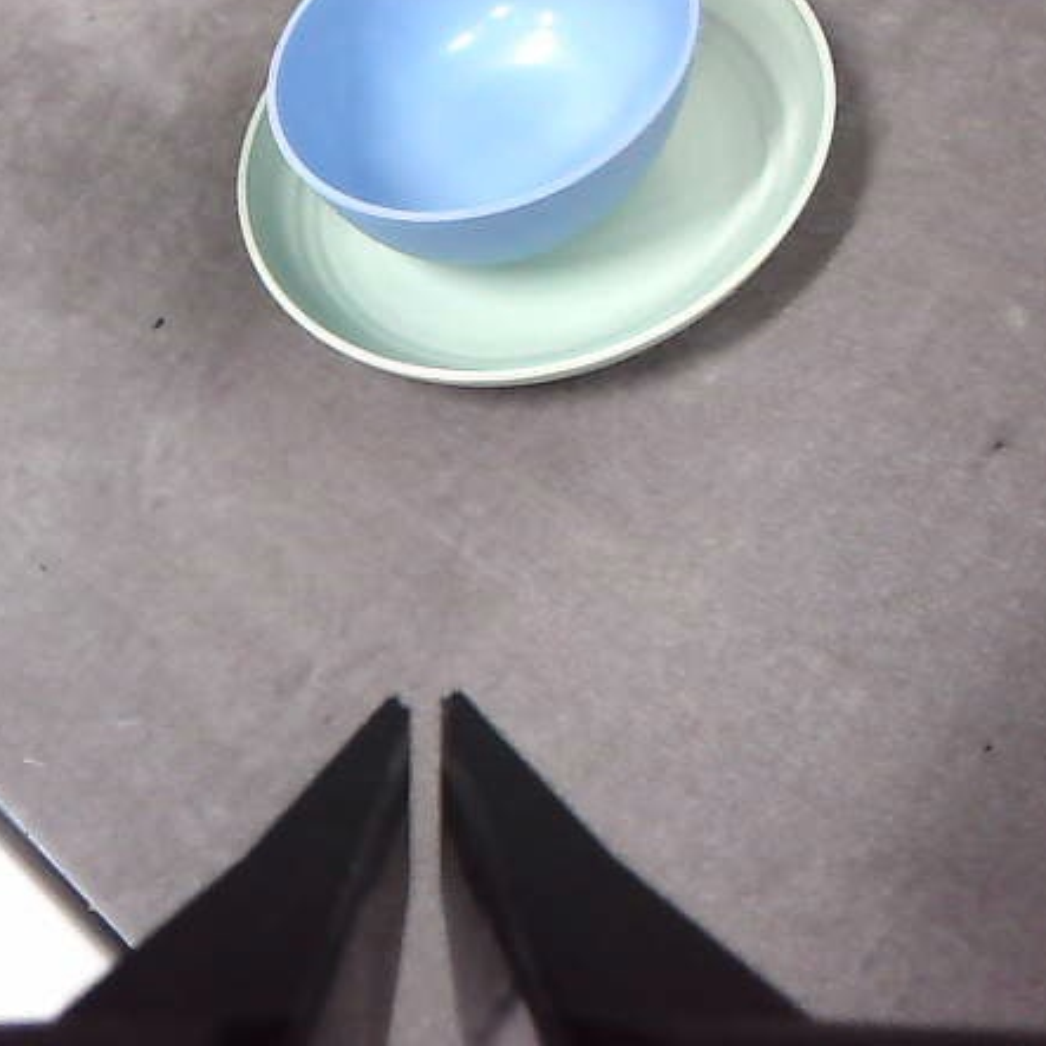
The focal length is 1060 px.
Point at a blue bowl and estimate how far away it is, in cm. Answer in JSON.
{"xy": [478, 79], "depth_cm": 39.0}
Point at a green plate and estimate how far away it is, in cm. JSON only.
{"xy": [723, 194], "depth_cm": 34.8}
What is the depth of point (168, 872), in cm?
30.5
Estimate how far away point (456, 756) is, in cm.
10.4
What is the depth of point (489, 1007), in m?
0.089
